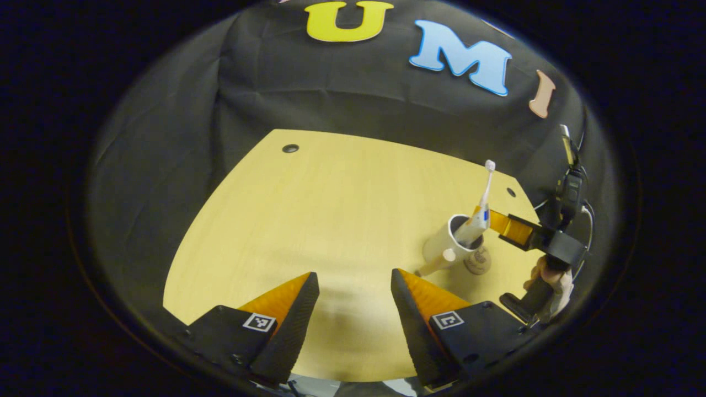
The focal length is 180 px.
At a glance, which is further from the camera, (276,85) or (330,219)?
(276,85)

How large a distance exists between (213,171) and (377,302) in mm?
1037

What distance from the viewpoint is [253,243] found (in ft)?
1.11

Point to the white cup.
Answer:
(444, 248)

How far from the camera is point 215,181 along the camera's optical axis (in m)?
0.78

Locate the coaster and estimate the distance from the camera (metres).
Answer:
(477,263), 0.348 metres

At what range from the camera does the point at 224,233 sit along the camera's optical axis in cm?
33.9

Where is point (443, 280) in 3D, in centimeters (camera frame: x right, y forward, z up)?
(20.4, 32.1, -19.9)

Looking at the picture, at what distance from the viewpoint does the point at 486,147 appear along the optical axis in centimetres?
65.4

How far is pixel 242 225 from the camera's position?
0.36 metres

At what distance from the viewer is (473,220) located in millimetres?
252

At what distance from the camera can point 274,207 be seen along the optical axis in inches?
16.32

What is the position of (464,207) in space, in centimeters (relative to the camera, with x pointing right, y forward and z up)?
(35.9, 48.9, -1.8)

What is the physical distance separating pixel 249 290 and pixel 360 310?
0.22 meters

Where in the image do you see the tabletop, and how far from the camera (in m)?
(330, 209), 0.428 m

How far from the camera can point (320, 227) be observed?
388 millimetres

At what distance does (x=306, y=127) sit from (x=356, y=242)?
0.68 meters

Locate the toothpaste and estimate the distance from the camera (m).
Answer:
[477, 227], 0.242 m

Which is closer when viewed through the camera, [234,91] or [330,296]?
[330,296]

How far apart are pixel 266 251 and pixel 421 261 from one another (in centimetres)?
33.9

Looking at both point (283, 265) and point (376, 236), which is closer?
point (283, 265)
